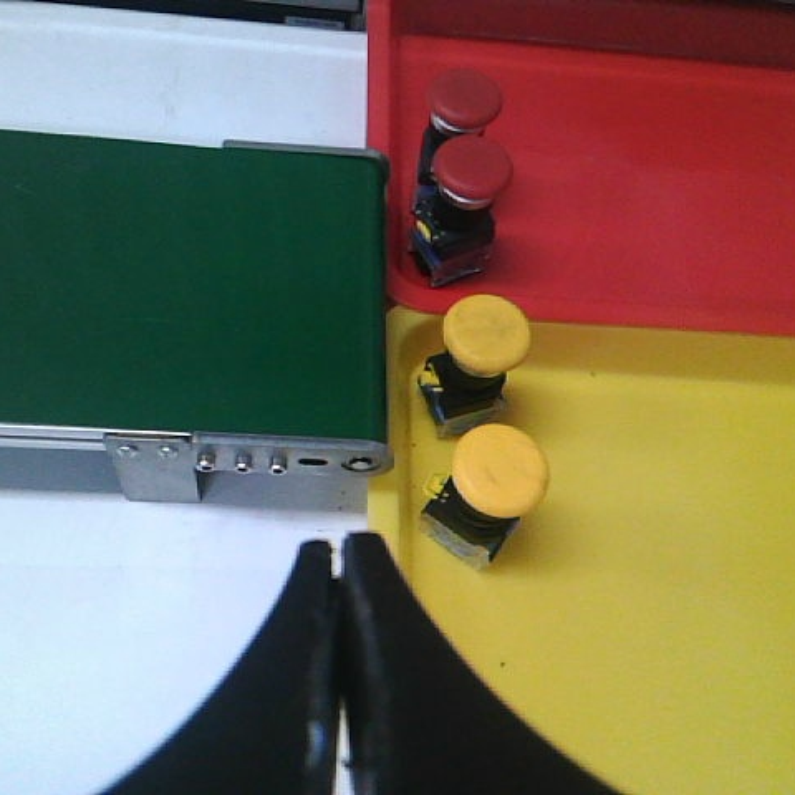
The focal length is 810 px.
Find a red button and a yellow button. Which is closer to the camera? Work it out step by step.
Red button: at (464, 98), depth ~ 40.2 cm
Yellow button: at (501, 476), depth ~ 30.9 cm
Compare the depths: 30.9 < 40.2
Closer to the camera: yellow button
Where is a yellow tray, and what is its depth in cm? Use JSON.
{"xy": [669, 620], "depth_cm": 36.3}
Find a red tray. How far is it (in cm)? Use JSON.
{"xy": [684, 139], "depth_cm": 50.5}
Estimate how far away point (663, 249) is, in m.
0.462
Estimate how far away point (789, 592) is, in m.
0.373
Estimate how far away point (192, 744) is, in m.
0.067
